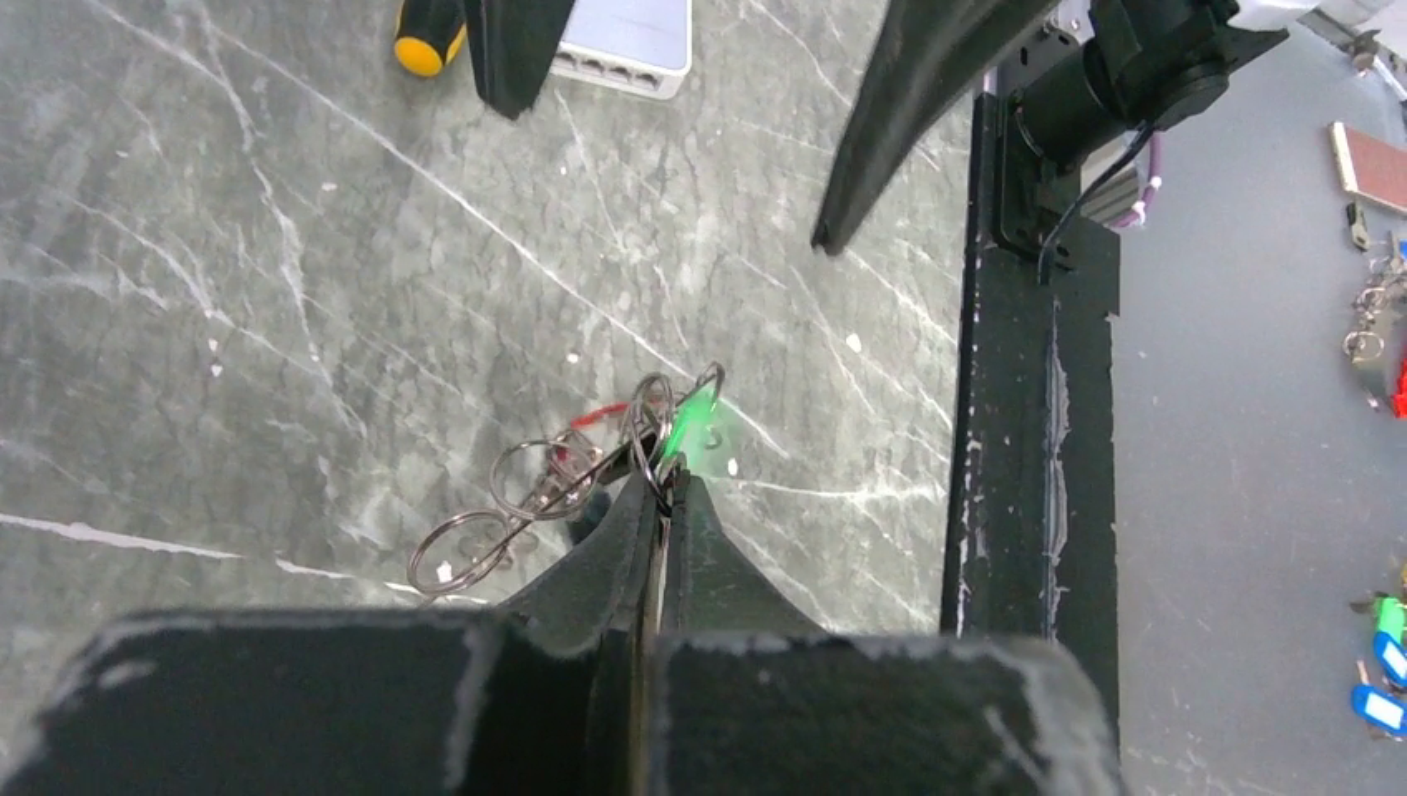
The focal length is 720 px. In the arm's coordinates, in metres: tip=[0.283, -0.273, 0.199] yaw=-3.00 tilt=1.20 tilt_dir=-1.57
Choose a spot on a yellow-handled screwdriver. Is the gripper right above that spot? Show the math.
Yellow-handled screwdriver: at (437, 32)
Where the gripper would land: (540, 552)
Offset right in the image ≈ -0.071 m
Offset up in the image ≈ 0.227 m
Image right, in the arm's axes = (cos(yaw), sin(yaw)) = (cos(-3.00), sin(-3.00)) = (-0.990, -0.141)
Image up, in the arm's axes = (-sin(yaw), cos(yaw)) = (0.141, -0.990)
Move = offset right · image right + offset up · image up = -0.071 · (-0.990, -0.141) + 0.227 · (0.141, -0.990) = (0.102, -0.215) m
Target = tip + move = (0.283, -0.273) + (0.102, -0.215) = (0.385, -0.488) m
Distance to move = √(0.102² + (-0.215)²) = 0.238 m
Lined up (within 0.02 m)? 0.238 ≥ 0.02, so no
